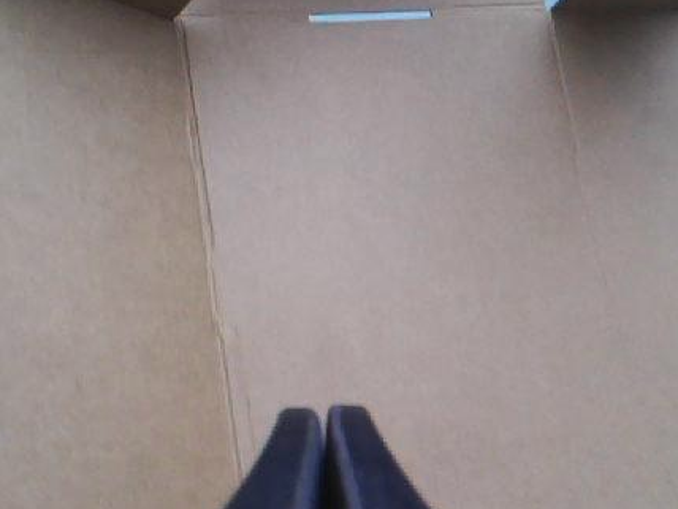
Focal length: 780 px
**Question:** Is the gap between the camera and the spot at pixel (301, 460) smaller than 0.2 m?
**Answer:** Yes

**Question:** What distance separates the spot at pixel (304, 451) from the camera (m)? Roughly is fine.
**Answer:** 0.10 m

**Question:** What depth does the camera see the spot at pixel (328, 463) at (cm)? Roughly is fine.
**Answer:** 10 cm

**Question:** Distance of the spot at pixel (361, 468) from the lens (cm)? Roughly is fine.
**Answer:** 10 cm

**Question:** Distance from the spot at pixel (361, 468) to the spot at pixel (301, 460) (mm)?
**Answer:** 8 mm

